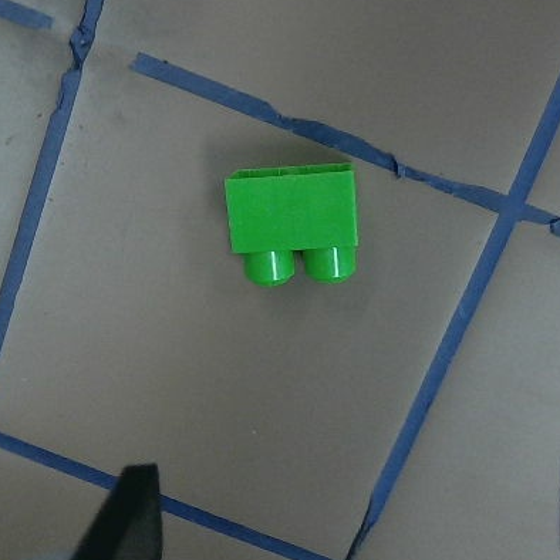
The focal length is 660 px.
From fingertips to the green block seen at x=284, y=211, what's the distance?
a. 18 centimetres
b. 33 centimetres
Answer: a. 18 centimetres
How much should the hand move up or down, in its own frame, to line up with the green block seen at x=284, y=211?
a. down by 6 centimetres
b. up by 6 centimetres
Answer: b. up by 6 centimetres
